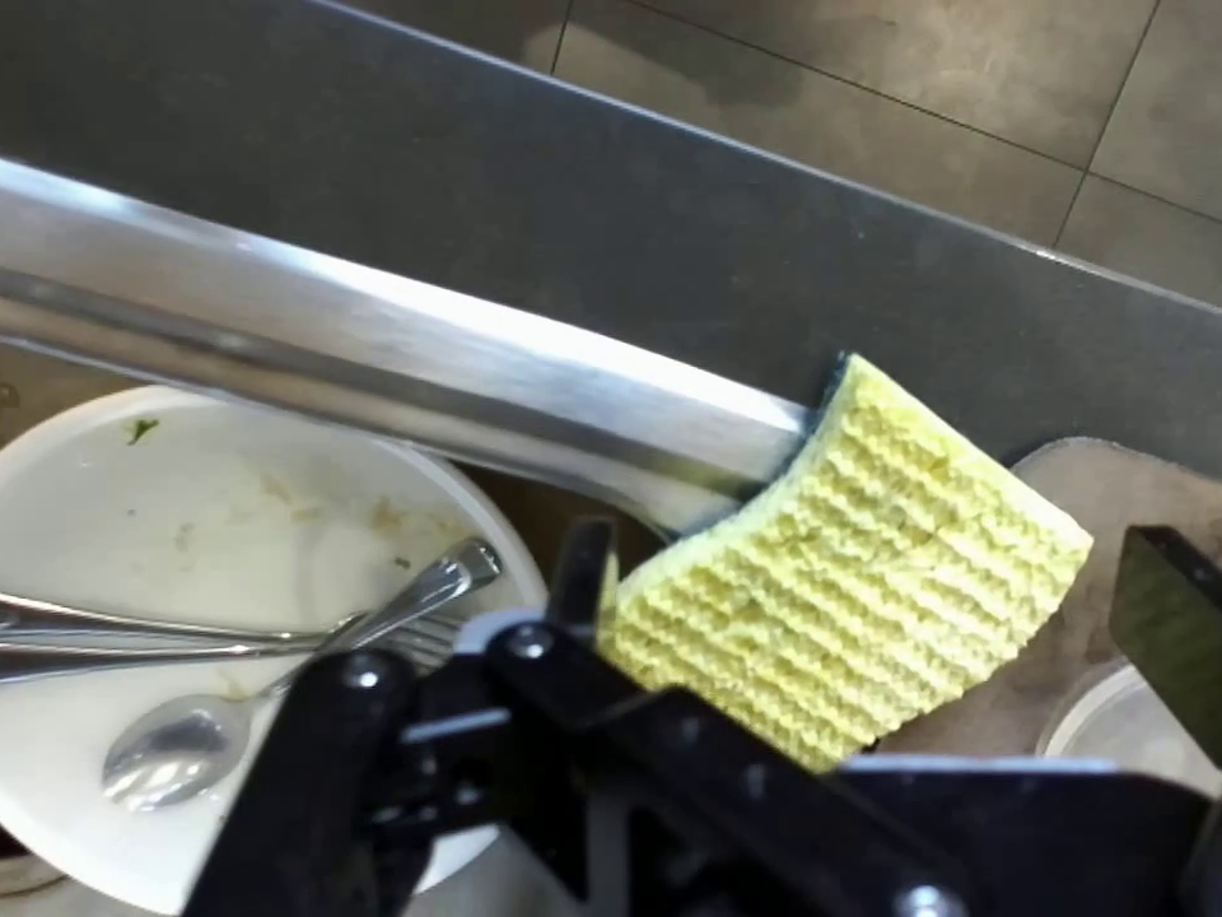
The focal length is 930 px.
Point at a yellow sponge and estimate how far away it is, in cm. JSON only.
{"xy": [844, 575], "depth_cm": 20.3}
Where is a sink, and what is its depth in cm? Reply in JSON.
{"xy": [392, 350], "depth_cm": 19.6}
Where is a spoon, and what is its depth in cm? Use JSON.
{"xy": [182, 752], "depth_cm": 34.0}
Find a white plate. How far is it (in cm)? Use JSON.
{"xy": [139, 549], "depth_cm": 32.6}
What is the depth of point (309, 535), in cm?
33.4
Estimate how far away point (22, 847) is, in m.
0.354
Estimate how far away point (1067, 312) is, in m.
0.215
